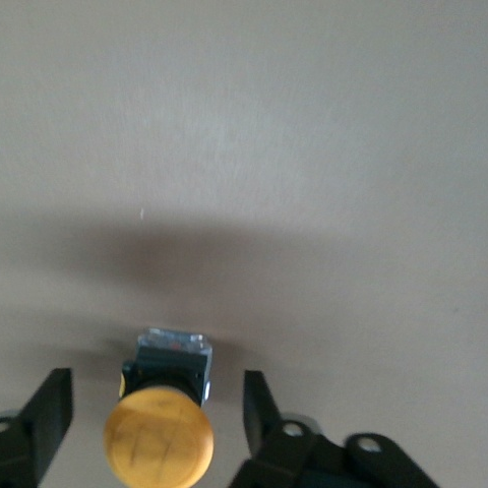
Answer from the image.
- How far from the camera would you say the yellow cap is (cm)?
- 13.2 cm.
